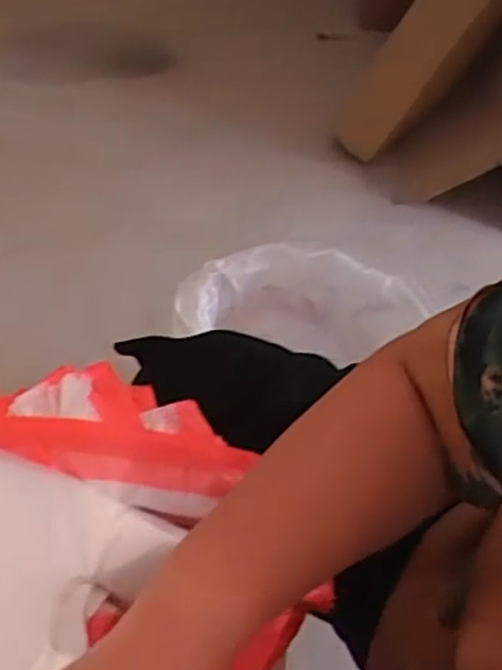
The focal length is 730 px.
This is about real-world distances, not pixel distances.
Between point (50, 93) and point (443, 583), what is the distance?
4.631 feet

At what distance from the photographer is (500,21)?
4.107ft

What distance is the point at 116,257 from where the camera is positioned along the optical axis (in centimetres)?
121.6

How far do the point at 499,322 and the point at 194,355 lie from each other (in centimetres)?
34.5

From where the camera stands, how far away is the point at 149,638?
316mm

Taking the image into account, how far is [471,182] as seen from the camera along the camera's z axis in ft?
4.442

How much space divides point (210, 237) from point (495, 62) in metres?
0.581

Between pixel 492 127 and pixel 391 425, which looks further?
pixel 492 127

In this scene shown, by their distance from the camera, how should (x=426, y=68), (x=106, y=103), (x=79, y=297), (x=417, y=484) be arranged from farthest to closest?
(x=106, y=103)
(x=426, y=68)
(x=79, y=297)
(x=417, y=484)

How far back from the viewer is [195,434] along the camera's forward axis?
0.560 meters

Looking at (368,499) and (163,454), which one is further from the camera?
(163,454)

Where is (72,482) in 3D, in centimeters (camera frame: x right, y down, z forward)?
(-12.0, 9.9, 48.0)

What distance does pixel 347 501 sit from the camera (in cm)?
38.3

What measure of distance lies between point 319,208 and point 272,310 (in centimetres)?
45.5

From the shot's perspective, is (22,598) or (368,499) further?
(22,598)

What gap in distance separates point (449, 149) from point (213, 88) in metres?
0.585

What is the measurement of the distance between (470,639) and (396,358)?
156mm

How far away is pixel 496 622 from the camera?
0.344m

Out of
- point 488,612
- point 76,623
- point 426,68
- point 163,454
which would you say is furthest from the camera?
point 426,68

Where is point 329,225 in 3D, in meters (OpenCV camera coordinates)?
(0.149, -0.209, 1.451)

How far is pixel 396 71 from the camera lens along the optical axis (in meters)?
1.312

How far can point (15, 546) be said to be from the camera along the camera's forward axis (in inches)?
17.63

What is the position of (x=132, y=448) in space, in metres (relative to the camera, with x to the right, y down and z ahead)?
(-0.086, 0.082, 0.520)
